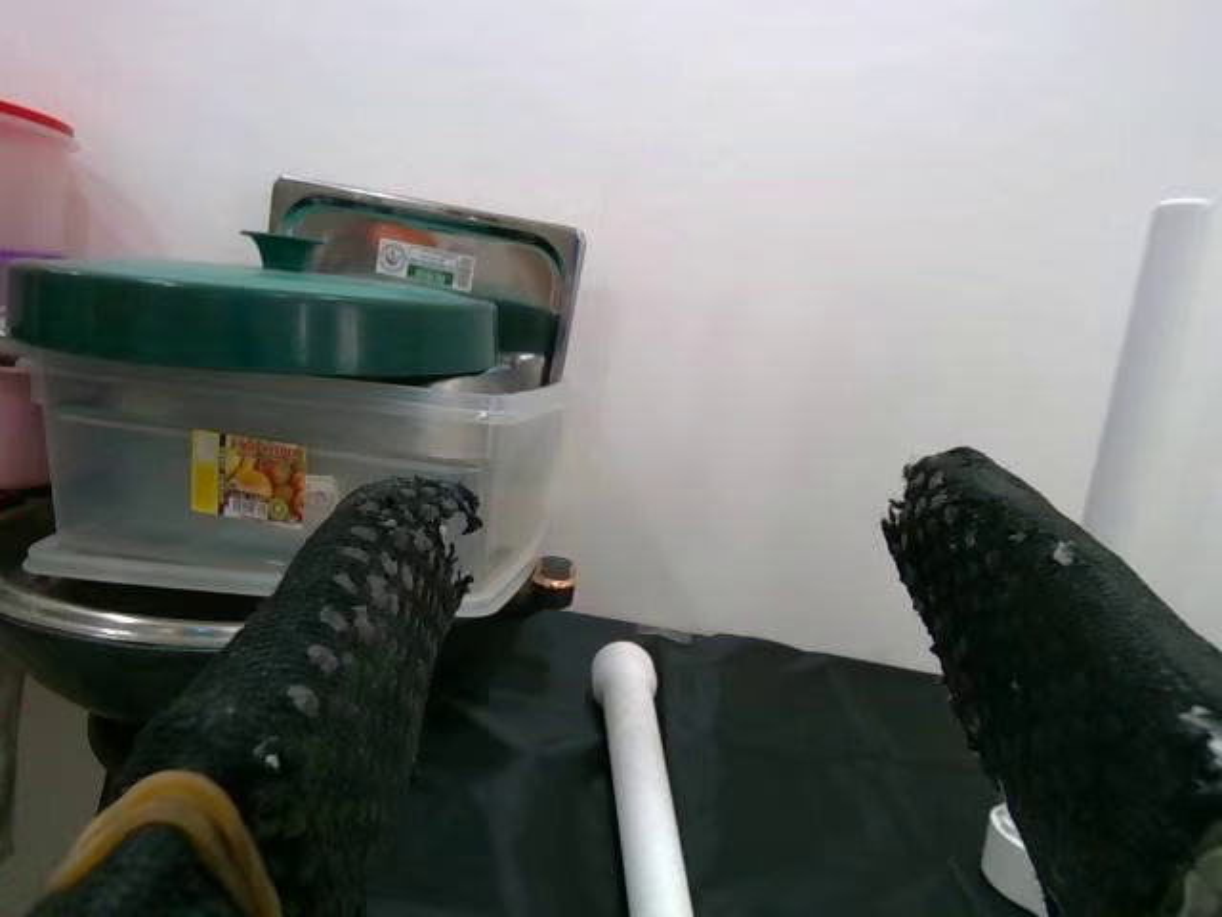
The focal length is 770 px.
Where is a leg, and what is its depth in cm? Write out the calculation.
Location: (644, 803)
Edges: (614, 785), (669, 776)
Size in pixels = √((669 − 614)² + (785 − 776)²) = 56 px
True size ≈ 3.4 cm
Distance from the camera = focal length × true size ÷ size in pixels = 770 × 3.4 ÷ 56 = 46.8 cm
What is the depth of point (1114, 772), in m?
0.061
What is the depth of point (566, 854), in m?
0.417
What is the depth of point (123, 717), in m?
0.469
